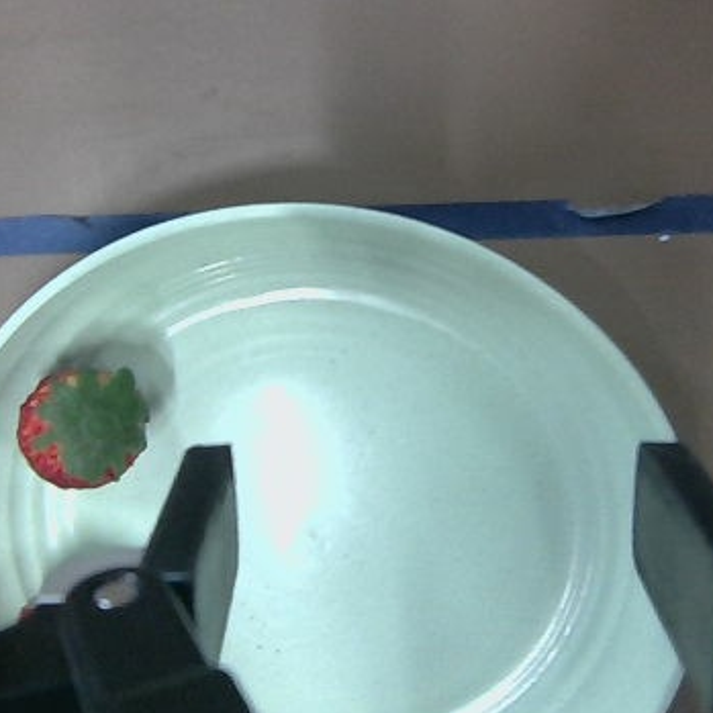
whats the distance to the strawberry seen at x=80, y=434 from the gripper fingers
about 10.2 cm

